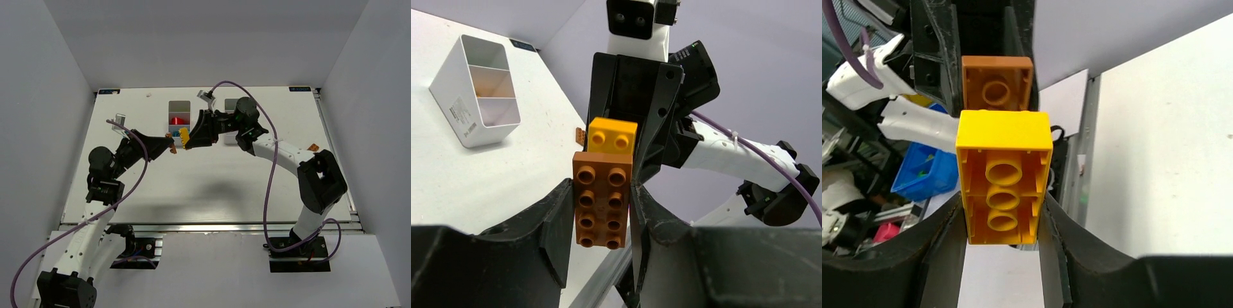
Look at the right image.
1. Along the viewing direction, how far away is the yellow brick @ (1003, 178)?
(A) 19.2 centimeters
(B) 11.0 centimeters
(B) 11.0 centimeters
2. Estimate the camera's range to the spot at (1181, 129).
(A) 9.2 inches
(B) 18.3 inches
(B) 18.3 inches
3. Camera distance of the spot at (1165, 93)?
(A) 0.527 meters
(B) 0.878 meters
(A) 0.527 meters
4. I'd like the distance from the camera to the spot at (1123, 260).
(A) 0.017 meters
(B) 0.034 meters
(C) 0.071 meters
(C) 0.071 meters
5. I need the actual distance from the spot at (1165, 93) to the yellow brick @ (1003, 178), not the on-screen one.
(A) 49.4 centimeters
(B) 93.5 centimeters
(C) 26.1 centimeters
(A) 49.4 centimeters
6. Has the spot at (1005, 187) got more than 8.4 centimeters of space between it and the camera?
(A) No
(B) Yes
(B) Yes
